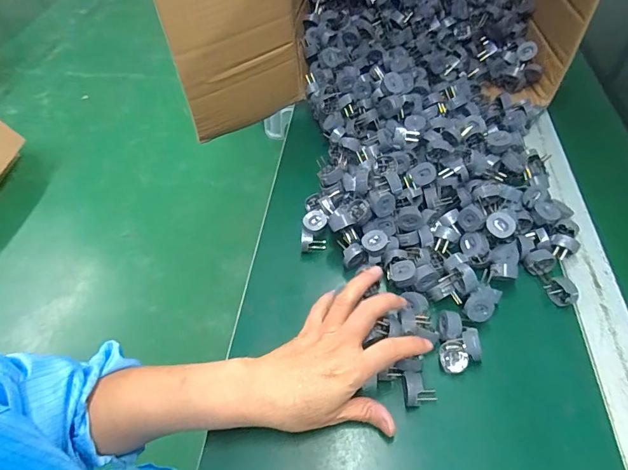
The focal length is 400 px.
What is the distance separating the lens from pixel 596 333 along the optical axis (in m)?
0.393

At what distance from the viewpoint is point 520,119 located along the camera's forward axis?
552 mm

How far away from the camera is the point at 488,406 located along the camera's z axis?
359 millimetres

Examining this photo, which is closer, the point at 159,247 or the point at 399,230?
the point at 399,230

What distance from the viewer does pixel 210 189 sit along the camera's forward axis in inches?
59.44

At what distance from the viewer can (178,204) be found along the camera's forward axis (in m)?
1.489

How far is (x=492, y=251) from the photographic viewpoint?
1.409ft

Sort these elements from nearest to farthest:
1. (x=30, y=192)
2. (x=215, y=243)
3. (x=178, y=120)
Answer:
(x=215, y=243) → (x=30, y=192) → (x=178, y=120)

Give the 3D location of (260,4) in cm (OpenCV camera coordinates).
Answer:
(-6.7, -28.7, 49.9)

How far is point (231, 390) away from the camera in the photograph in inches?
12.81

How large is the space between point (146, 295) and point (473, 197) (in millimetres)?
1094

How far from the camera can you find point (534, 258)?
1.405 feet

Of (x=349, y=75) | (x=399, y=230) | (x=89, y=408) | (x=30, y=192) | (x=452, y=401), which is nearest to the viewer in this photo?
(x=89, y=408)

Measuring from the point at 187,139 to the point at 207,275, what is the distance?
72.7 centimetres

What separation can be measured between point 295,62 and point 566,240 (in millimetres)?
422

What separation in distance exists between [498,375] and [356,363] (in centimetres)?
14.7

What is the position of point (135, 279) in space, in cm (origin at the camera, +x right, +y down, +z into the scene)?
(-57.4, 14.4, 128.6)

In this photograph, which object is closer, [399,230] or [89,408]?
[89,408]

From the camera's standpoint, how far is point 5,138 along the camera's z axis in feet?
4.658

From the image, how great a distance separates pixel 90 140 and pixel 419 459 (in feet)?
6.166

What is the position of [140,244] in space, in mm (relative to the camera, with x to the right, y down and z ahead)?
(-600, 34, 1378)

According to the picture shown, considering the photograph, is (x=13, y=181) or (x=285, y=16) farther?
(x=13, y=181)

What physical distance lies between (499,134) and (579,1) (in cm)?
21.1
